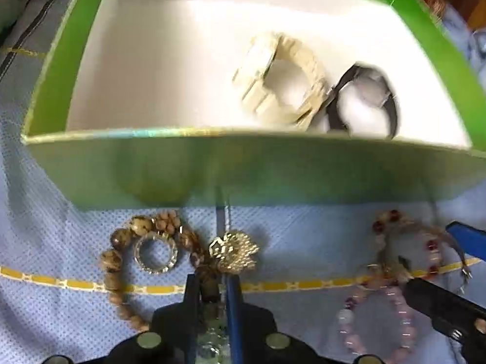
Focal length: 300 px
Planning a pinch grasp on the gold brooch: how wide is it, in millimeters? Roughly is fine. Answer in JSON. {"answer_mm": 21}
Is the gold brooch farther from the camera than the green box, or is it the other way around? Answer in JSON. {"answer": "gold brooch"}
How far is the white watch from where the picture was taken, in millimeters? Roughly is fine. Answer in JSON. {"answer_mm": 155}
